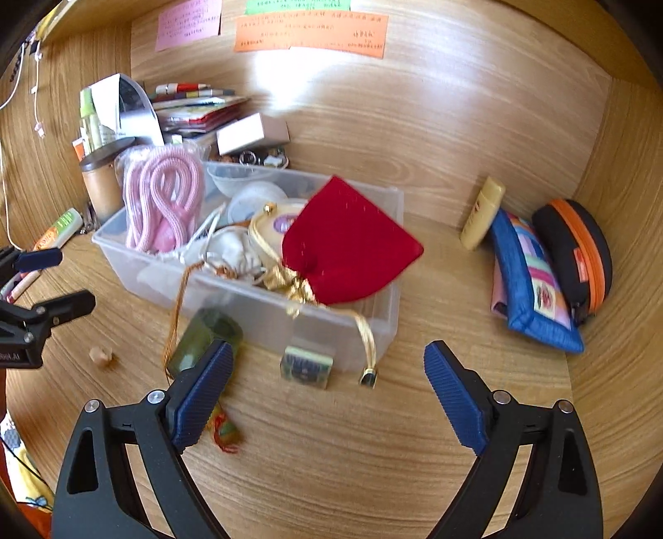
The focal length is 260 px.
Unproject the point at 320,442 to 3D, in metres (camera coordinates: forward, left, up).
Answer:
(0.146, 0.004, -0.113)

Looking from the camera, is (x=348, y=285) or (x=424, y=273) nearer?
(x=348, y=285)

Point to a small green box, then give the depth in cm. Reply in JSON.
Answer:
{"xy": [307, 365], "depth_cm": 16.5}

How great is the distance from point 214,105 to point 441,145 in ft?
0.96

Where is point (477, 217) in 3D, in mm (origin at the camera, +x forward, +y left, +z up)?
(278, -191, 73)

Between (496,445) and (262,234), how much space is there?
7.23 inches

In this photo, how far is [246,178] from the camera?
0.867ft

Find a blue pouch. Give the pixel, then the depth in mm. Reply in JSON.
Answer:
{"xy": [535, 282], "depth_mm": 186}

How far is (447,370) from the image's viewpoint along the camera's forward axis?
0.08m

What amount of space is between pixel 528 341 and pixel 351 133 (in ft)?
1.11

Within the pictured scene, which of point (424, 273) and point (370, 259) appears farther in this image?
point (424, 273)

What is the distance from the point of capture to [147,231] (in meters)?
0.18

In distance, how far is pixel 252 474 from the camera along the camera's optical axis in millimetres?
123

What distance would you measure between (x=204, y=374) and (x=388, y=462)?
13.9 centimetres

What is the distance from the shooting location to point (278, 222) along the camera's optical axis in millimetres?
196

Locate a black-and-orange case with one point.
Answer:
(580, 253)

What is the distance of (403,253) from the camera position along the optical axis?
0.14 m

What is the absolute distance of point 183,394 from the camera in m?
0.07

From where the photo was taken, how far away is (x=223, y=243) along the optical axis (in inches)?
7.48

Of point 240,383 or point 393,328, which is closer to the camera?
point 393,328
